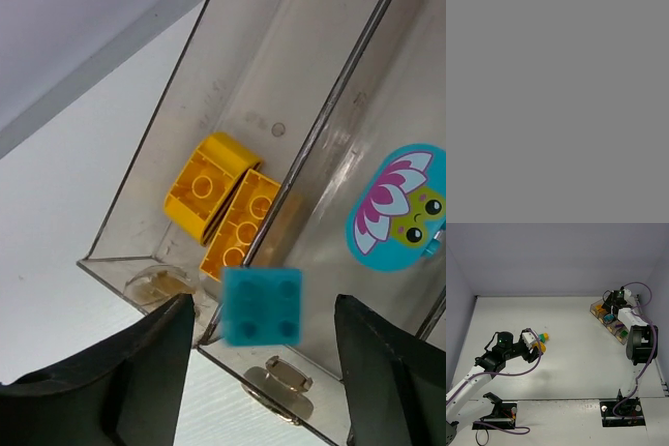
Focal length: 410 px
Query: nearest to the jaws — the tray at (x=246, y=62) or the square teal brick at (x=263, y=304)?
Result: square teal brick
